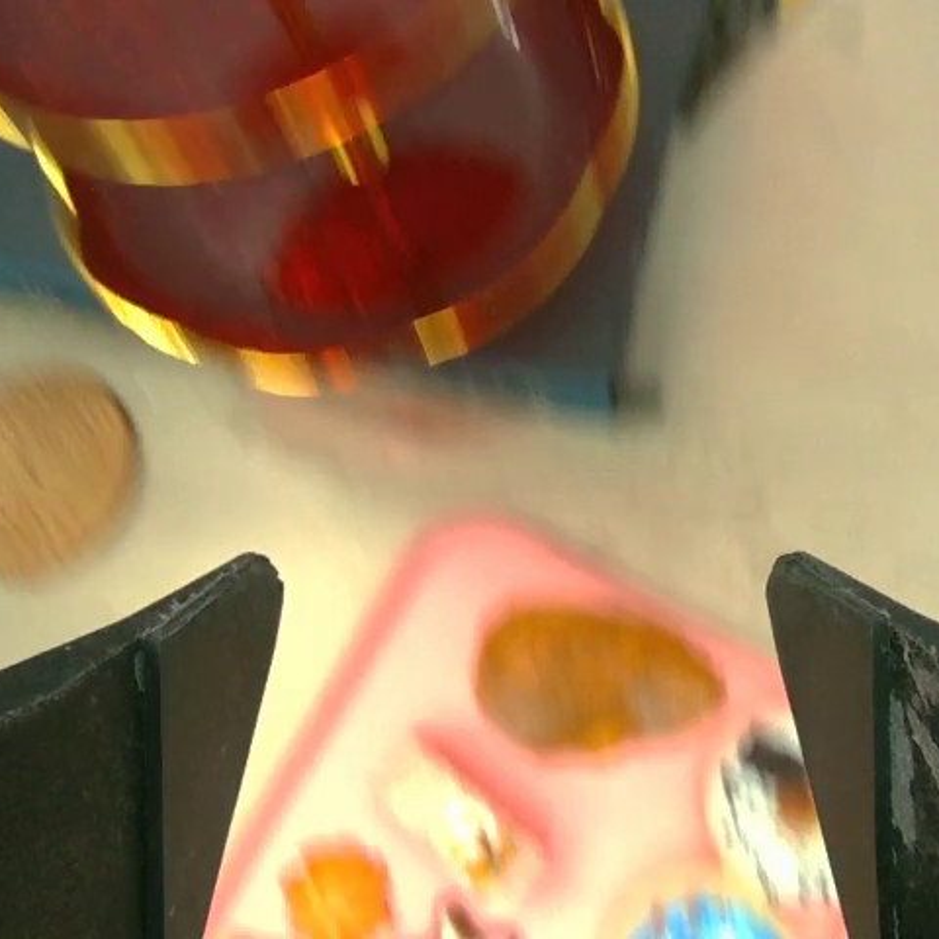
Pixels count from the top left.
> To be centred horizontally in the shot, must the pink tray seen at x=611, y=816 move to the right or to the left?
Left
> Does the brown cake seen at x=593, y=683 span less than 8 centimetres in width?
Yep
> Using the wrist camera's axes, express the position of the pink tray seen at x=611, y=816 relative to the brown cake seen at x=593, y=683 as left/right, up/down and forward/back distances. Answer in cm. A rough figure will do.
Right: 1 centimetre, down: 5 centimetres, back: 0 centimetres
